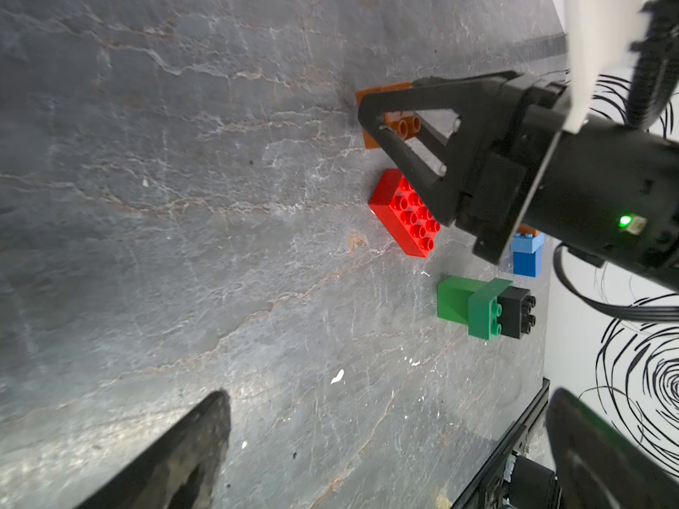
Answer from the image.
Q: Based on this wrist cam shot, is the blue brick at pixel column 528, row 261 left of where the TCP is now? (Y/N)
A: N
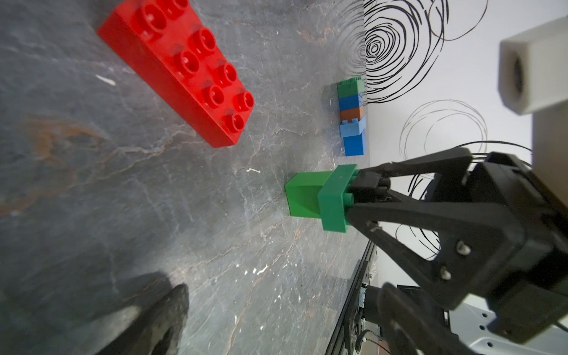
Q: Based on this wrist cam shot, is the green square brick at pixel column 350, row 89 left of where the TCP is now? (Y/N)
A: N
